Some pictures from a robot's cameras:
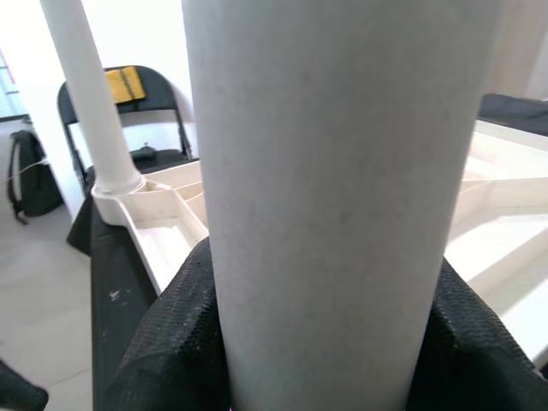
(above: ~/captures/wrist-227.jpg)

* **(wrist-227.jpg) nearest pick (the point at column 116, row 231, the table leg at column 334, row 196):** the table leg at column 334, row 196
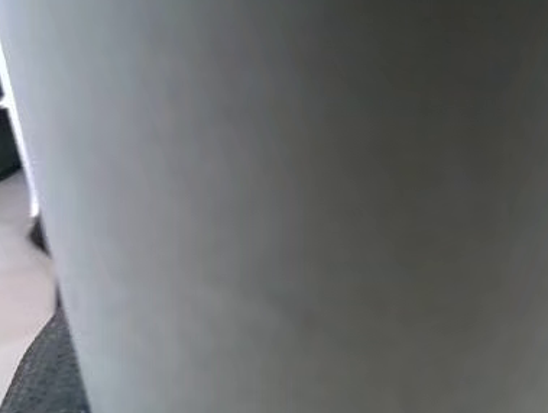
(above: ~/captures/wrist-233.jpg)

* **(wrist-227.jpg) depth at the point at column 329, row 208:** 52 mm
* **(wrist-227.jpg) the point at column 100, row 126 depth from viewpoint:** 360 mm
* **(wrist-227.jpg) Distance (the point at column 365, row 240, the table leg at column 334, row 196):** 8 mm
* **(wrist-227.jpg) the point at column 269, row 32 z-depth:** 45 mm
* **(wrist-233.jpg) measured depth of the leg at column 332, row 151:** 46 mm
